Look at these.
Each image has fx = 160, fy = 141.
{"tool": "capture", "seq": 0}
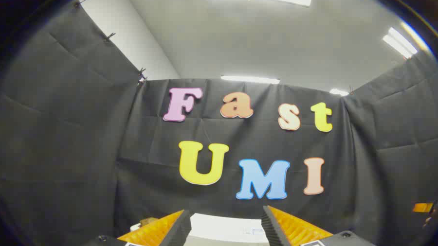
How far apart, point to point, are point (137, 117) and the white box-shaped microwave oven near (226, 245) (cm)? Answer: about 120.6cm
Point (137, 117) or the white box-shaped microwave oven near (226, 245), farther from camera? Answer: point (137, 117)
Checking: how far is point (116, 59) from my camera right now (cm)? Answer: about 115.1cm
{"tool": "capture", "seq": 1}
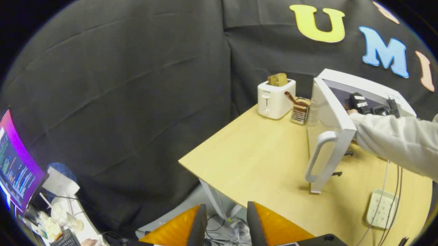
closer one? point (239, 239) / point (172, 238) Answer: point (172, 238)
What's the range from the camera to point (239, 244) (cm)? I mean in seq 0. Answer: about 42.3cm
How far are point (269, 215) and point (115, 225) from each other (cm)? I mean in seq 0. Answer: about 129.1cm
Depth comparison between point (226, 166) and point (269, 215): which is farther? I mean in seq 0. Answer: point (226, 166)
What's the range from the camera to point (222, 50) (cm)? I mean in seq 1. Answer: about 95.2cm
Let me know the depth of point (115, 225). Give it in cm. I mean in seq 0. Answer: about 72.2cm
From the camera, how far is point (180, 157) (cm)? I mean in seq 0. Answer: about 104.9cm
